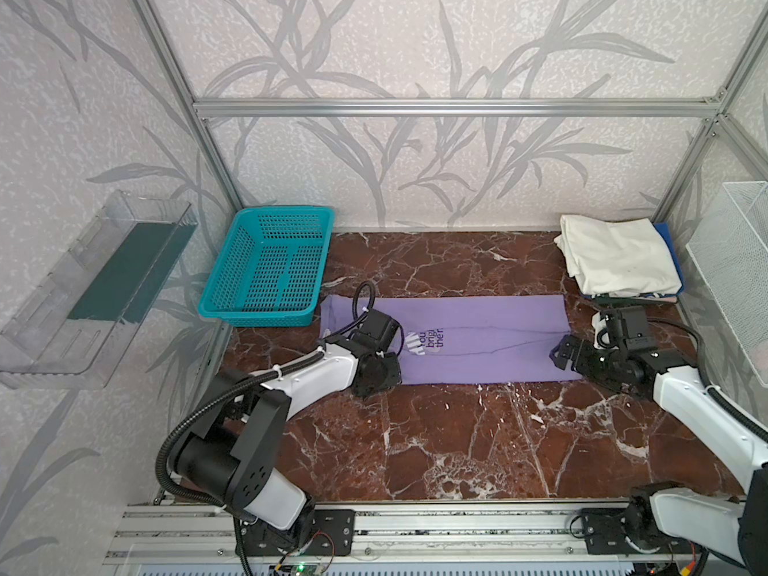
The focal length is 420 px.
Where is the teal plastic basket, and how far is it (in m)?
(271, 271), 1.143 m
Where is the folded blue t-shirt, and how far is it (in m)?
(663, 227), 1.212 m
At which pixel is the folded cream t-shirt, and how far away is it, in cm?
(628, 257), 106.1 cm
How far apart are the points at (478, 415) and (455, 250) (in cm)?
47.6
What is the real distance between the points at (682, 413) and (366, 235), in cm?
90.8
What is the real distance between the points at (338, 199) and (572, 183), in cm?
65.8
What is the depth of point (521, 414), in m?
0.894
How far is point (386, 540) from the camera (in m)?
0.749
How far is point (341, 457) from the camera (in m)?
0.840
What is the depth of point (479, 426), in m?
0.879
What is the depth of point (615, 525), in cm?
75.1
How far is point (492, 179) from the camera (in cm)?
116.4
